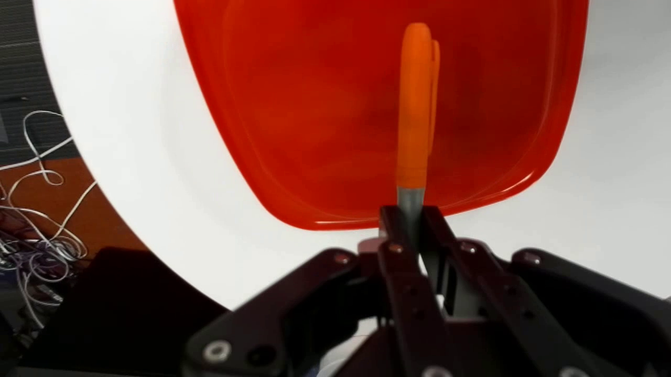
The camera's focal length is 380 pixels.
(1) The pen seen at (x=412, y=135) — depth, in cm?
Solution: It's about 15 centimeters away.
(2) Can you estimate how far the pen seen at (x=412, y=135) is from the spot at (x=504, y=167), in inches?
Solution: My estimate is 7 inches.
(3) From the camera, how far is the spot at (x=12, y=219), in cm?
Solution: The camera is 133 centimeters from the spot at (x=12, y=219).
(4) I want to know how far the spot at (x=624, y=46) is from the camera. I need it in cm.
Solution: Maybe 25 centimeters.
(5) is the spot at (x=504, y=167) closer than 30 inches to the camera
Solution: Yep
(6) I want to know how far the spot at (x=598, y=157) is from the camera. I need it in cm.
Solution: Depth: 30 centimeters.
